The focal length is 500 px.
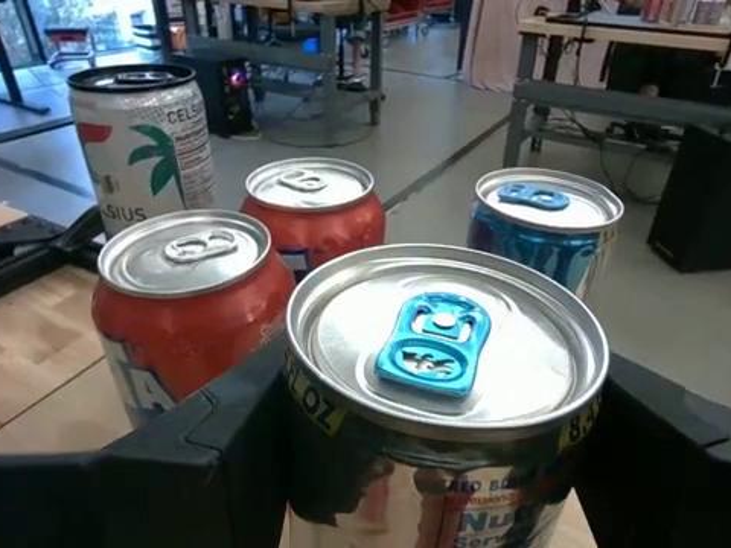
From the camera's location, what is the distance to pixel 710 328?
168.1cm

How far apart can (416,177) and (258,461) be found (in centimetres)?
281.3

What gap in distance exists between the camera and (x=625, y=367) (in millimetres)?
82

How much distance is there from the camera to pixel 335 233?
0.197 meters

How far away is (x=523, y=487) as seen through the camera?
2.63 inches

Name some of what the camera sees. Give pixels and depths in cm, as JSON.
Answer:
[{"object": "blue-topped can", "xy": [545, 221], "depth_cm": 15.9}, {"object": "tall white can", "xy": [142, 130], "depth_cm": 21.7}]

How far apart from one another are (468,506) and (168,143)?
20.8 centimetres

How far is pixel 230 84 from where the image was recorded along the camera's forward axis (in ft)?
10.357

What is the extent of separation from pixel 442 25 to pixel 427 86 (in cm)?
190.6

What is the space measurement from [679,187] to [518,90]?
3.310ft

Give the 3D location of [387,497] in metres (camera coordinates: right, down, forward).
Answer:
(0.003, 0.030, 0.067)

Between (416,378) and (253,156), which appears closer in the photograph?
(416,378)

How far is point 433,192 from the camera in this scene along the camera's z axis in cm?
264.9

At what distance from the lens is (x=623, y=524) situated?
0.238ft

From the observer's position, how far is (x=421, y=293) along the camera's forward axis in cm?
8.9

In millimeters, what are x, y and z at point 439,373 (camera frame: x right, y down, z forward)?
(11, 14, 70)

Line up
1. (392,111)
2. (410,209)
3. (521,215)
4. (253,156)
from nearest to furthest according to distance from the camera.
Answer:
(521,215), (410,209), (253,156), (392,111)

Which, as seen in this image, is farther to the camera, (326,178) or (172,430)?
(326,178)
